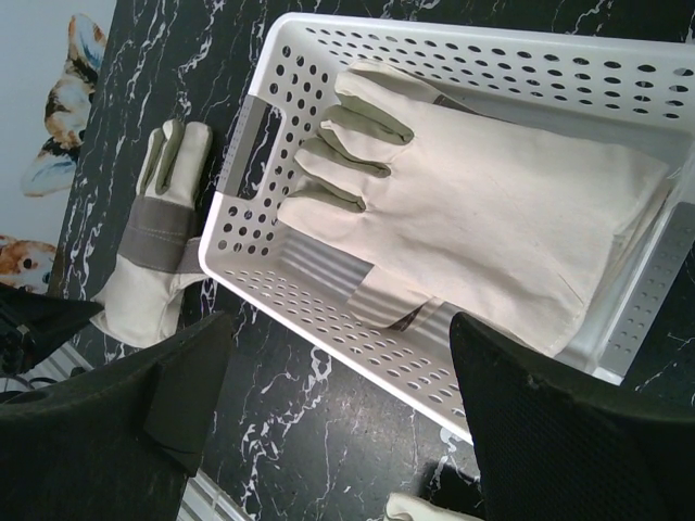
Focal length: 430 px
Prompt: Depth order question: does the surface at (533, 323) come after the storage basket located at (252, 217) going away from the camera?
Response: No.

Prompt: Calculate the distance from the storage basket located at (252, 217) to the surface at (639, 320). Tell me briefly.
Response: Close to 28.5 cm.

Prompt: Give the 3D distance separating the surface at (418, 250) and the surface at (533, 323). Tell me briefly.
Response: ~8.7 cm

Prompt: Would the surface at (639, 320) be farther from the viewpoint than the surface at (510, 297)?
Response: No.

